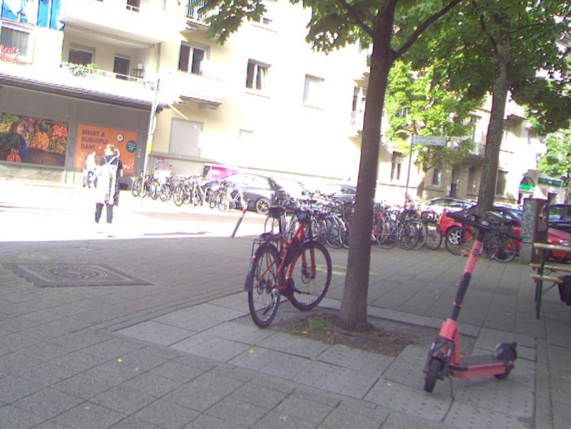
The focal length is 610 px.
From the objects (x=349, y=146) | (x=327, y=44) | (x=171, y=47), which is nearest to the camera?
(x=327, y=44)

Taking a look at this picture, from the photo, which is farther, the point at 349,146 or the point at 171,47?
the point at 349,146

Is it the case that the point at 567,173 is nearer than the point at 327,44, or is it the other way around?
the point at 327,44

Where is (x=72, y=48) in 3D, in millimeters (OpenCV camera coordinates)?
(-9056, -6760, 24766)

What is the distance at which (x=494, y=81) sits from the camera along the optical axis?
19.0 m

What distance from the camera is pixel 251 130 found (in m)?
30.1

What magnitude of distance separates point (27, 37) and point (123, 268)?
1812cm

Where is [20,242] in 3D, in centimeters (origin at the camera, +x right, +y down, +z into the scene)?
(-403, 41, 889)

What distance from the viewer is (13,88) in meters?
21.9

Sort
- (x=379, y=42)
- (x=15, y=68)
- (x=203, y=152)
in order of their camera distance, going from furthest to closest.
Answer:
(x=203, y=152)
(x=15, y=68)
(x=379, y=42)

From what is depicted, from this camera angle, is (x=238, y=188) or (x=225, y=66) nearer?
(x=238, y=188)

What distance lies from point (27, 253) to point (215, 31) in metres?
3.77

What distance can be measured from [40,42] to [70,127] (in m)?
3.33

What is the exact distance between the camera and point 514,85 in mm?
16605

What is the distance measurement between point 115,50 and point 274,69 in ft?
27.5

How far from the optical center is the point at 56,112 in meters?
23.1

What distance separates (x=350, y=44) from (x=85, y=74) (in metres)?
19.8

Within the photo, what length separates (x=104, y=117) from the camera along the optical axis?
80.5ft

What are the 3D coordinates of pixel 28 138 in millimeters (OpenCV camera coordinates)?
(-9937, -2803, 22468)

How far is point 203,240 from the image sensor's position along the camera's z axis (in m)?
12.2

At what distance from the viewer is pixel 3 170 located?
22.1m

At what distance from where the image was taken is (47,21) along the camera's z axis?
2255 centimetres

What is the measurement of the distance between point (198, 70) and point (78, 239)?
19.7 meters
